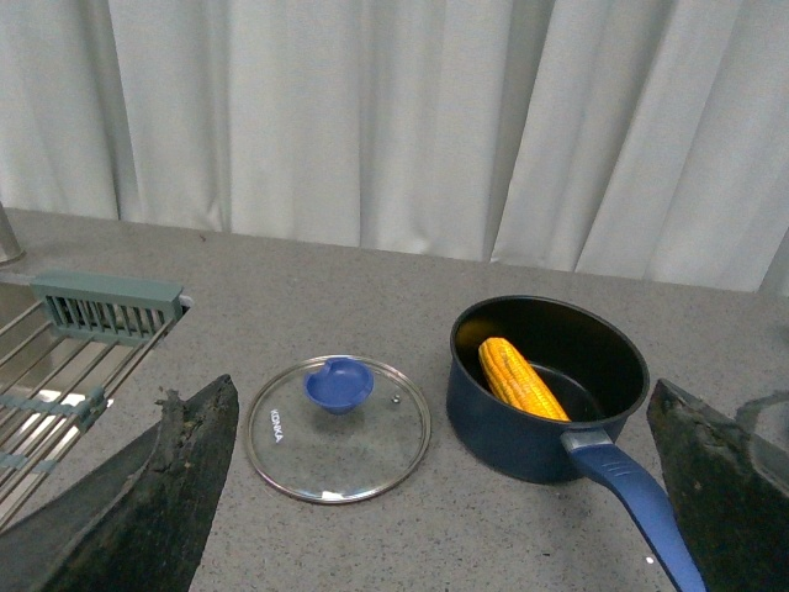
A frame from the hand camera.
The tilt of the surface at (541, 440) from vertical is 7°.
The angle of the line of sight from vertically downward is 57°.
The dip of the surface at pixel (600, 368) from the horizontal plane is 90°.
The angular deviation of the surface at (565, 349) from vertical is 1°.
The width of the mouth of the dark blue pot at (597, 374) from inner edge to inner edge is 15.9 cm.
